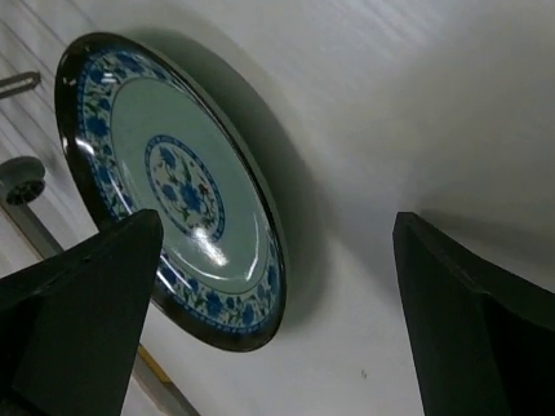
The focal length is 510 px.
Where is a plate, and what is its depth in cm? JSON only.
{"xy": [147, 140], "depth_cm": 22.9}
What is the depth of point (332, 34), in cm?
14.0
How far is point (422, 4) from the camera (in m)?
0.119
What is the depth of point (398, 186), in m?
0.148
